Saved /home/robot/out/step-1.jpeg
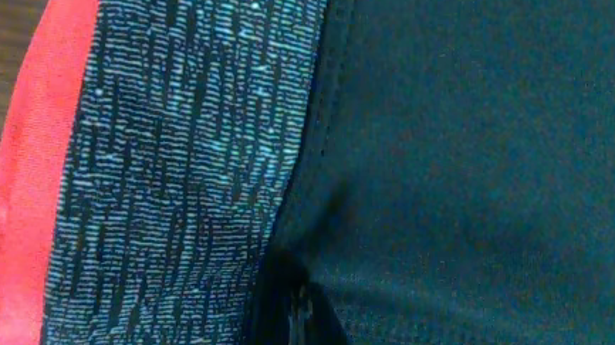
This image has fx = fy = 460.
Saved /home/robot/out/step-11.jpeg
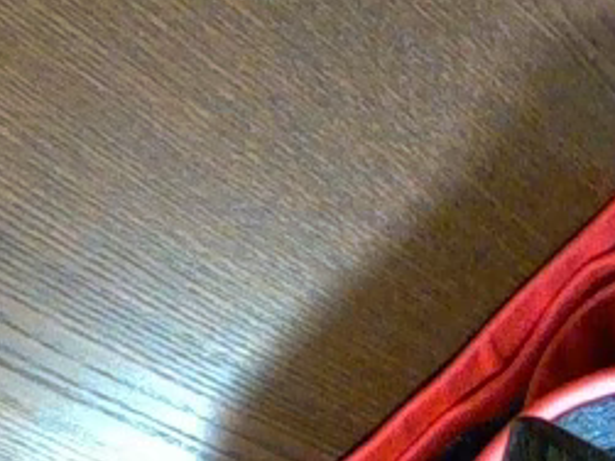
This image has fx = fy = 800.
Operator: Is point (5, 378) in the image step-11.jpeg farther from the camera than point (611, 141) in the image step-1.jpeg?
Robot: Yes
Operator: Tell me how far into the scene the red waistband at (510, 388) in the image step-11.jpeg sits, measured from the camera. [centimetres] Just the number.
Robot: 26.4
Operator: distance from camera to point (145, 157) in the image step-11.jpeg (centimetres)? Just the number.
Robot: 20.6
